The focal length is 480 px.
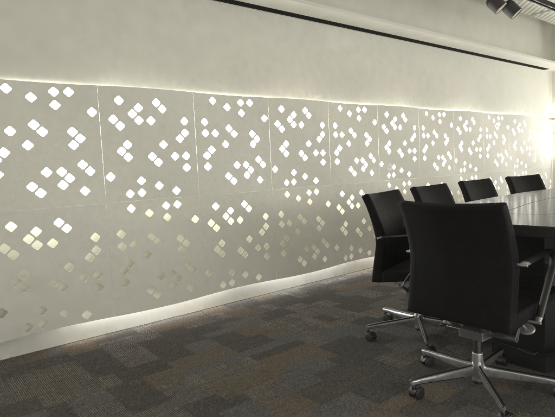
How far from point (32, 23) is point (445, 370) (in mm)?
2631

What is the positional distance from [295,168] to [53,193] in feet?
5.61

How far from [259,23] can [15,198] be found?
78.6 inches

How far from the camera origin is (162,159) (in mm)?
2915

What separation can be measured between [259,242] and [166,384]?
1.46 metres

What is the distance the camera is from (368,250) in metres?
4.14

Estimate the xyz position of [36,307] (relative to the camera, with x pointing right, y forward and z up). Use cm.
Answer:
(-126, 251, -52)

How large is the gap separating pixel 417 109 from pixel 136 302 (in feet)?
10.1

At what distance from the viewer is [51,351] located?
8.33ft

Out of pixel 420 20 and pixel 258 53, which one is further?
pixel 420 20

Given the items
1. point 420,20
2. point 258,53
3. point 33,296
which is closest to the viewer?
point 33,296

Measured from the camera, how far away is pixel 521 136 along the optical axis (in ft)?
19.0

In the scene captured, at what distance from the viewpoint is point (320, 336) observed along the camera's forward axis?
2.56 m

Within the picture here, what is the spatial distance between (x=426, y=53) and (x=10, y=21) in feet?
11.9

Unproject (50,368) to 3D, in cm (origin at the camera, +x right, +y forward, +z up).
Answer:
(-109, 231, -77)

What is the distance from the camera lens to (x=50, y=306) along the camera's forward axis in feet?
8.36

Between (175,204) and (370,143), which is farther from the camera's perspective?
(370,143)

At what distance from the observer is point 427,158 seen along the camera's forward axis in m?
4.61

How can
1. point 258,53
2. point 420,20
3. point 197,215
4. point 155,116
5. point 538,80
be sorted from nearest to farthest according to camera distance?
point 155,116 < point 197,215 < point 258,53 < point 420,20 < point 538,80

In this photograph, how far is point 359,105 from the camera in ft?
13.2

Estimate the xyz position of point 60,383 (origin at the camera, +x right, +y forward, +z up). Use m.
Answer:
(-0.97, 2.14, -0.78)

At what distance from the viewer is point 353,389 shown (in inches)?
76.4
